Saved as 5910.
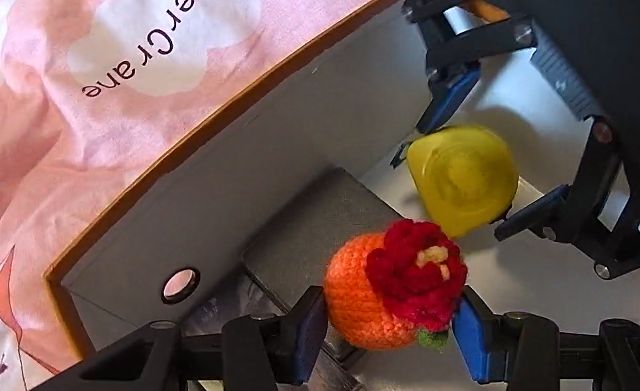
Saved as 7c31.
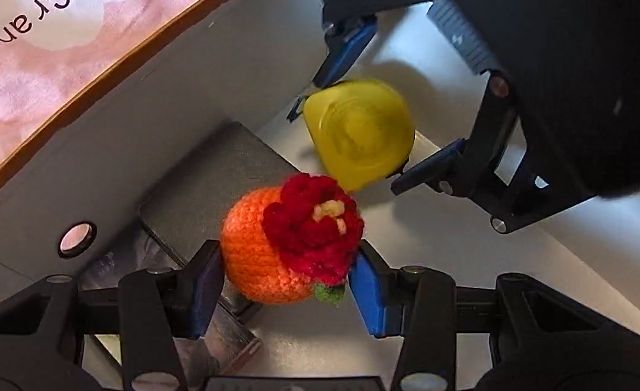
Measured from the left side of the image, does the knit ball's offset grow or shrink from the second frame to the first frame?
grow
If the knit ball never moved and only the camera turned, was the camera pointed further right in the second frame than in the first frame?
yes
